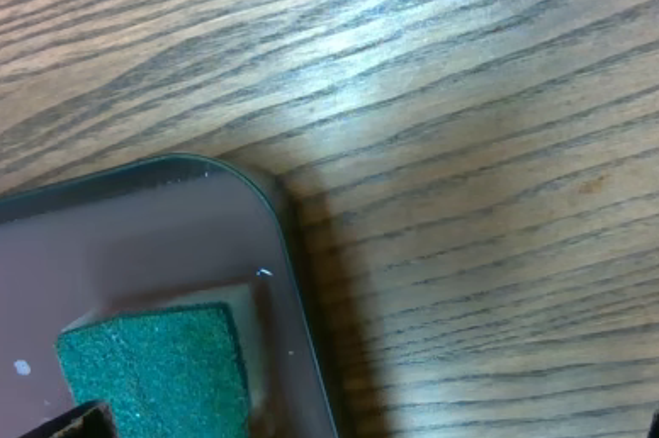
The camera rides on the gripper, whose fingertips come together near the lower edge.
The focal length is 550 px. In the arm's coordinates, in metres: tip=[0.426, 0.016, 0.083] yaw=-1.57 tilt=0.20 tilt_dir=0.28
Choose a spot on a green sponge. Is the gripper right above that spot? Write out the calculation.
Green sponge: at (152, 362)
Going straight down, the gripper lands at: (395, 273)
Offset right in the picture ≈ -0.069 m
Offset up in the picture ≈ -0.019 m
Picture right, in the arm's axes = (cos(yaw), sin(yaw)) = (cos(-1.57), sin(-1.57)) = (0.001, -1.000)
Picture up, in the arm's axes = (-sin(yaw), cos(yaw)) = (1.000, 0.001)
Move = offset right * picture right + offset up * picture up = -0.069 * (0.001, -1.000) + (-0.019) * (1.000, 0.001) = (-0.019, 0.069) m
Target = tip + move = (0.426, 0.016) + (-0.019, 0.069) = (0.407, 0.085) m
Length of the move = sqrt((-0.019)^2 + 0.069^2) = 0.072 m
Lined up (within 0.02 m)? 0.072 >= 0.02, so no
